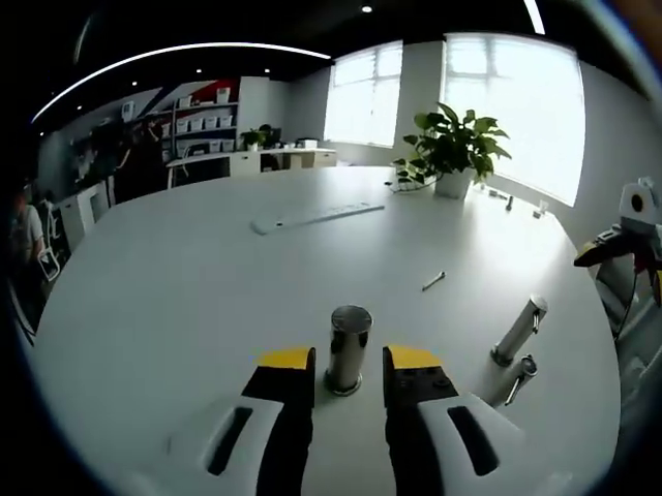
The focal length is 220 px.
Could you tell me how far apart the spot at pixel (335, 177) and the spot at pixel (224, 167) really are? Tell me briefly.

My estimate is 2.3 m.

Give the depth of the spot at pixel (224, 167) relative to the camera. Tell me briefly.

Roughly 2.4 m.

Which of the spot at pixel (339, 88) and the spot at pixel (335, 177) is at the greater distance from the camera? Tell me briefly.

The spot at pixel (339, 88) lies farther out.

